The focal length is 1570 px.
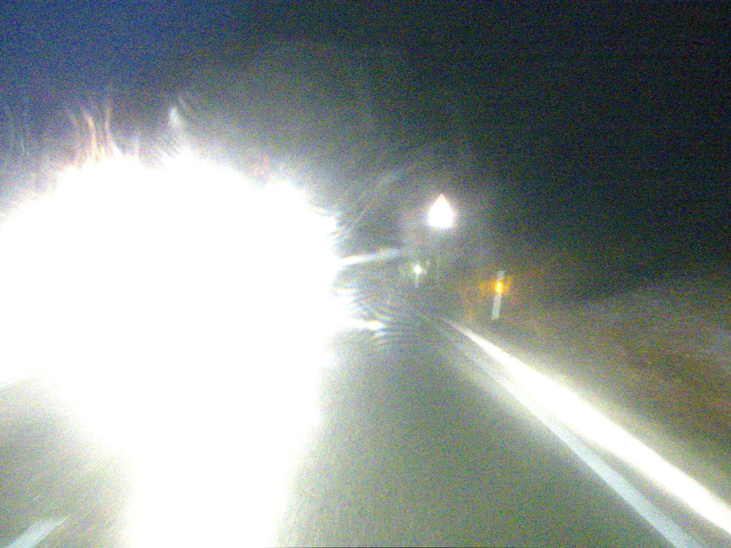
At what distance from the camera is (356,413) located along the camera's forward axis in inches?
580

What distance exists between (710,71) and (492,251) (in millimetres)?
22947

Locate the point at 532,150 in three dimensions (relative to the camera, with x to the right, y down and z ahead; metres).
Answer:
(5.66, -4.14, 52.84)

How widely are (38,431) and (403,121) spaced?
40510 mm

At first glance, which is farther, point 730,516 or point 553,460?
point 553,460

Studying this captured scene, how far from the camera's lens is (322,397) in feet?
55.3

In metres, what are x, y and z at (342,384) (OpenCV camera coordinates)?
(-0.27, 1.27, 18.14)

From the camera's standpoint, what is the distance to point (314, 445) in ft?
40.6

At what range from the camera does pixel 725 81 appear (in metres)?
30.5

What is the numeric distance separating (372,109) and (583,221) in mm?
8100

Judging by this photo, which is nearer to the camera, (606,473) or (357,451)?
(606,473)

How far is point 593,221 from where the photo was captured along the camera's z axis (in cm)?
5331

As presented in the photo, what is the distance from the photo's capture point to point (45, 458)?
458 inches

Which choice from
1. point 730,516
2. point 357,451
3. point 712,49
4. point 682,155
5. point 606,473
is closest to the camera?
point 730,516

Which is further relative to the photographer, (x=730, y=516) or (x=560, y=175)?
(x=560, y=175)

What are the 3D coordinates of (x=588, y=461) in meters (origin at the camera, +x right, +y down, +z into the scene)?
(1.66, 1.39, 11.66)

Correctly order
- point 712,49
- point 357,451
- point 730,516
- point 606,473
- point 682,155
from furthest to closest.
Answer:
point 682,155 > point 712,49 > point 357,451 > point 606,473 > point 730,516

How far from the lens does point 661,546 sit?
27.3 ft

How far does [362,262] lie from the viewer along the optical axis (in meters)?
53.2

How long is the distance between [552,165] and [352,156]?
6.77 metres

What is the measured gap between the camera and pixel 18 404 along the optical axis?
15579 mm

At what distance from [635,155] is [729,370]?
35.3 metres

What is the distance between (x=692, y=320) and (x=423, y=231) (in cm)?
3275
